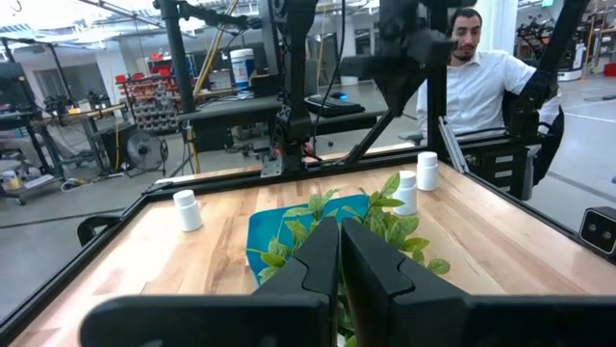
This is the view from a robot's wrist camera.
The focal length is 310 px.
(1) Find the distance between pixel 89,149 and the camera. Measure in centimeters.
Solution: 363.0cm
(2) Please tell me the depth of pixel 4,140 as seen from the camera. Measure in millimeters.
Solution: 3231mm
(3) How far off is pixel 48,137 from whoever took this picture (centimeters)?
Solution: 332.5cm
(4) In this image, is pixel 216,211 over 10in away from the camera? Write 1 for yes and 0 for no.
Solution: 1
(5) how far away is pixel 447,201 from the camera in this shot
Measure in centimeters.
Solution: 58.5cm
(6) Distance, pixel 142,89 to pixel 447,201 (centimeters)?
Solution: 389.5cm
